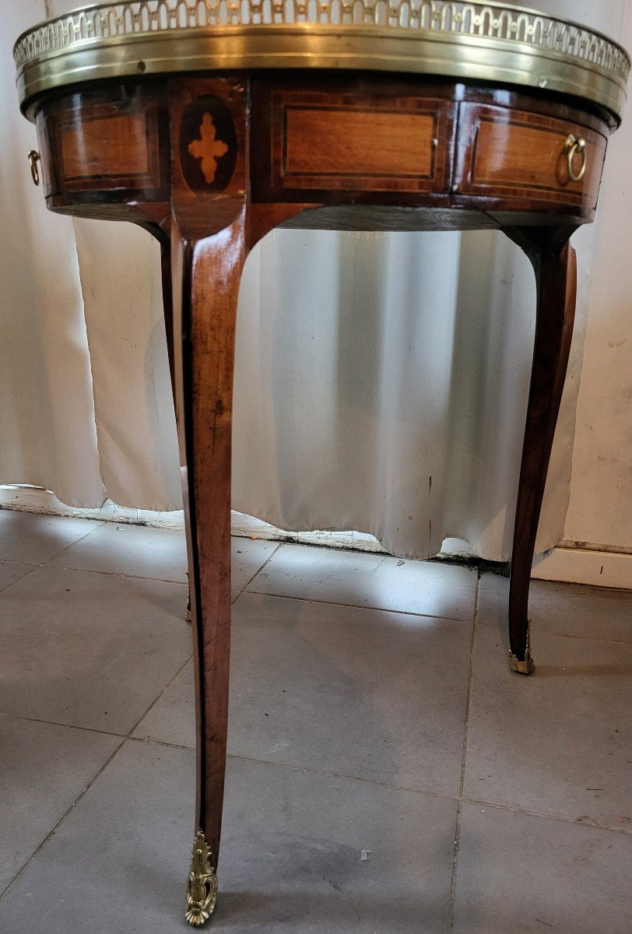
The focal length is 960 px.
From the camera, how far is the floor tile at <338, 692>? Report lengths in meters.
1.156 m

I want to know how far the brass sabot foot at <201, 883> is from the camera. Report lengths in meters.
0.828 m

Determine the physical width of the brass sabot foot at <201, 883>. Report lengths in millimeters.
26 mm

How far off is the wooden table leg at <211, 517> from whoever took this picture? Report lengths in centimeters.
77.0 cm

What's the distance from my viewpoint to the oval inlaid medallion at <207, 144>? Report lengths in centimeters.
72.6 cm

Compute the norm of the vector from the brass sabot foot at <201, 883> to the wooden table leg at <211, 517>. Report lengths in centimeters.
32.5 cm

